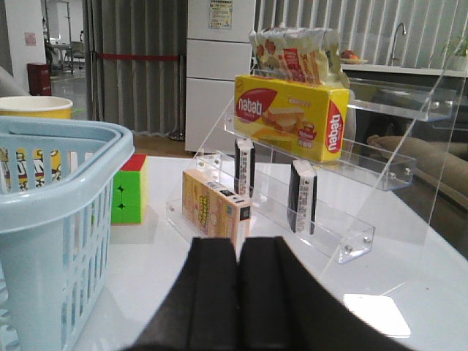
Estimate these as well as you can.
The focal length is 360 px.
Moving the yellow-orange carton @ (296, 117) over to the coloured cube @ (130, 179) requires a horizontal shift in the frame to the left.
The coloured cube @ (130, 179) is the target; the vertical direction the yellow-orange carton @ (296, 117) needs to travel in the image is down.
